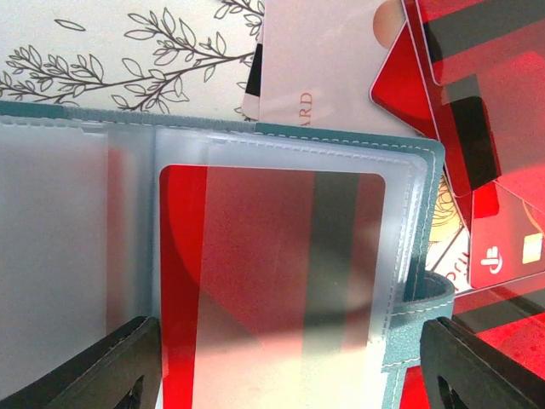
> The card holder at <118, 216> is on the left or the right of the end effector?
Left
> in gripper frame, up/down to the card holder at <118, 216> in metres? Round it.
0.03m up
